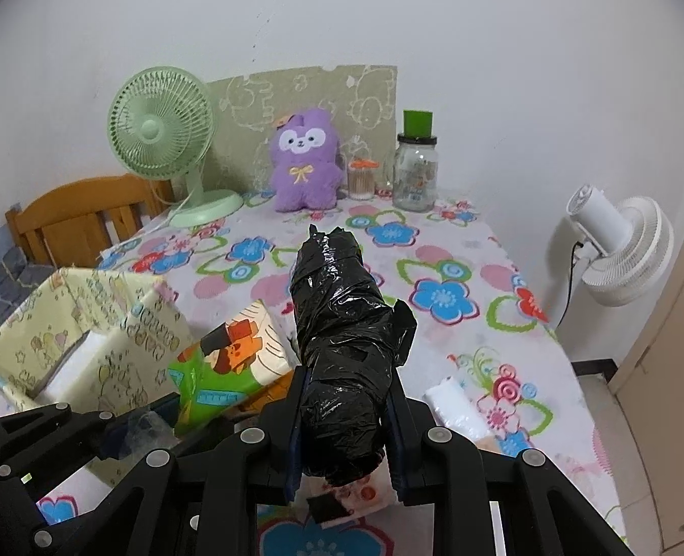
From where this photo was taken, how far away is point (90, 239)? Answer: about 75.4 centimetres
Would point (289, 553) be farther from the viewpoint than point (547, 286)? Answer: nope
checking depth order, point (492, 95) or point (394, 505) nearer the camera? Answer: point (394, 505)
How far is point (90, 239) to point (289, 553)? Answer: about 103.6 centimetres
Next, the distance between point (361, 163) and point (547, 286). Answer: about 64.8 centimetres
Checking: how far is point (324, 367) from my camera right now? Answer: about 9.6 centimetres
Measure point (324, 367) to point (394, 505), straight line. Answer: about 13.8 centimetres
